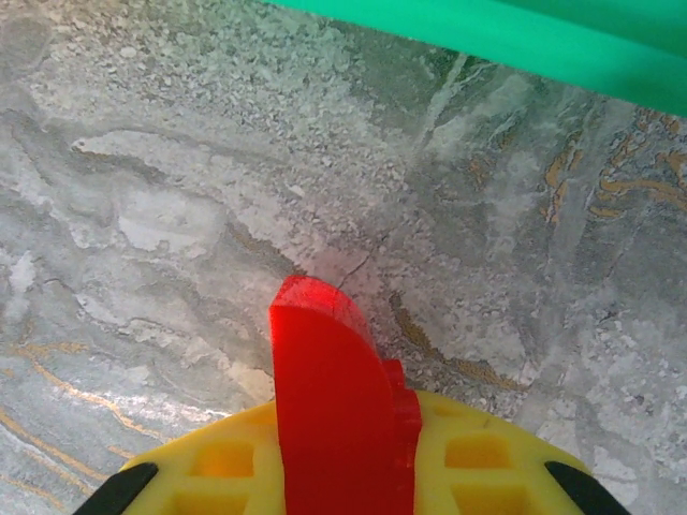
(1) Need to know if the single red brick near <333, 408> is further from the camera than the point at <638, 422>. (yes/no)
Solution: No.
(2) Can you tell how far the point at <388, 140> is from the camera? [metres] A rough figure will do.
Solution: Roughly 0.09 m from the viewpoint.
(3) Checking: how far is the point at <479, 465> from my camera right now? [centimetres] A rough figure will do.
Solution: The depth is 7 cm.
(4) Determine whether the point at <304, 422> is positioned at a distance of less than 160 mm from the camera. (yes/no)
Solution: Yes.
